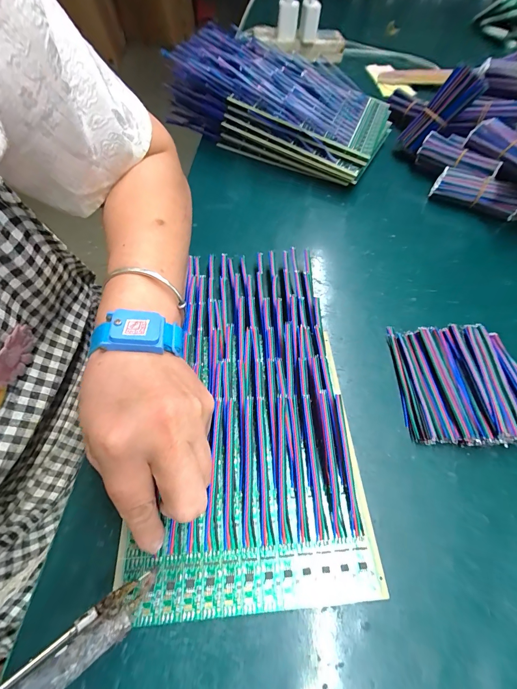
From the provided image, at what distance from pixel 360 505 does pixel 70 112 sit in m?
0.32

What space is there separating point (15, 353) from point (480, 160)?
0.57m

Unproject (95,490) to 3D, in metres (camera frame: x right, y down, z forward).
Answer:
(-0.113, 0.101, 0.201)

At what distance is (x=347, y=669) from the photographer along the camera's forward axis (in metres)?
0.16

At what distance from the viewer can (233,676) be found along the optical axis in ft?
0.53

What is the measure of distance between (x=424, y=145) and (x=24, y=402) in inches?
22.25

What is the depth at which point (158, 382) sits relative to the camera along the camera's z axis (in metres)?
0.17

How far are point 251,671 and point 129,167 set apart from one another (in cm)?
35.5

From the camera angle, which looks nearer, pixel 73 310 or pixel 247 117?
pixel 73 310

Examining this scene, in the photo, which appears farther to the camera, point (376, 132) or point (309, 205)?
point (376, 132)

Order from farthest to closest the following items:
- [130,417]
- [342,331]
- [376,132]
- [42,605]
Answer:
[376,132] → [342,331] → [42,605] → [130,417]

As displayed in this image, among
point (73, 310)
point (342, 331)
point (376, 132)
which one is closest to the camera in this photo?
point (73, 310)

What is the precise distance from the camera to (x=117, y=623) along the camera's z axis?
0.457ft

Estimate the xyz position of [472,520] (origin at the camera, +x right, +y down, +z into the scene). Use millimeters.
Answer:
(150, 123, 204)

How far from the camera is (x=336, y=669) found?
0.533 feet

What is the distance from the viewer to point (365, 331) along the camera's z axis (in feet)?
0.94

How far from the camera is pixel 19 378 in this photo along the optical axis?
0.642 ft

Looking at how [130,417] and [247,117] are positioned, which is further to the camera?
[247,117]

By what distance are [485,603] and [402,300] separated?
0.798ft

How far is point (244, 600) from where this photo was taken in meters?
0.17

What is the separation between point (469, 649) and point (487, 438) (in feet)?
0.41

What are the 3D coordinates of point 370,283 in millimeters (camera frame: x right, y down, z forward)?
(122, -67, 318)

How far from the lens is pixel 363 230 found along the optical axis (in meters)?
0.36
